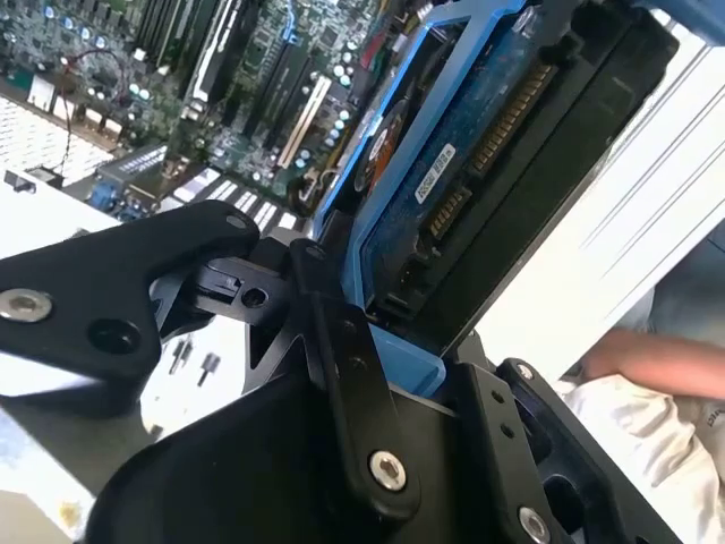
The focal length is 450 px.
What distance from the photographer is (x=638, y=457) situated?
60.5 centimetres

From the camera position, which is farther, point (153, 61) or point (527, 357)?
point (527, 357)

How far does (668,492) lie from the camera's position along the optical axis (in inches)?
22.61

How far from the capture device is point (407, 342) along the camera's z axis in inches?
4.12

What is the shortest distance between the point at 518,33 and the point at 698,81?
0.400 m

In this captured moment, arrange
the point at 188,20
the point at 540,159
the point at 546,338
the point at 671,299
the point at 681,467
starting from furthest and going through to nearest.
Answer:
the point at 671,299 → the point at 681,467 → the point at 546,338 → the point at 188,20 → the point at 540,159

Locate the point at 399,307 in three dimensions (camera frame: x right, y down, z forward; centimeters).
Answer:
(0.9, 0.9, 11.1)

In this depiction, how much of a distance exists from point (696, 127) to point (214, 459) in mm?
498

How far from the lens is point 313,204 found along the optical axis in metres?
0.421

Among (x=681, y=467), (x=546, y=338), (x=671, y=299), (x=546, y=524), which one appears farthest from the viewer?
(x=671, y=299)

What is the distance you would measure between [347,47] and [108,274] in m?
0.347

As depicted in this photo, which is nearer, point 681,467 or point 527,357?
point 527,357

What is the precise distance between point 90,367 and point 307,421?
3.4 centimetres

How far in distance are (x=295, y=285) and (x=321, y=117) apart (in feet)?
1.051

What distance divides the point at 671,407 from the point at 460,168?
0.688m

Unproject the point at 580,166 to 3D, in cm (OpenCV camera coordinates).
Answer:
(4.6, -2.2, 9.3)

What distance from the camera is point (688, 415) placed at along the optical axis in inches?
24.27

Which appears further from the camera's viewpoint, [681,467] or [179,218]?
[681,467]

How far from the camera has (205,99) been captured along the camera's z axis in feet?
1.073

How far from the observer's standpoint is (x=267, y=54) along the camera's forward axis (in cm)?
37.1

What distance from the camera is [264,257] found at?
0.362 feet

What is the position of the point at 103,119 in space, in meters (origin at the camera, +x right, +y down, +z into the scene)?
(-0.226, -0.133, 0.388)

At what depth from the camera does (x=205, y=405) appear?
1.928 feet
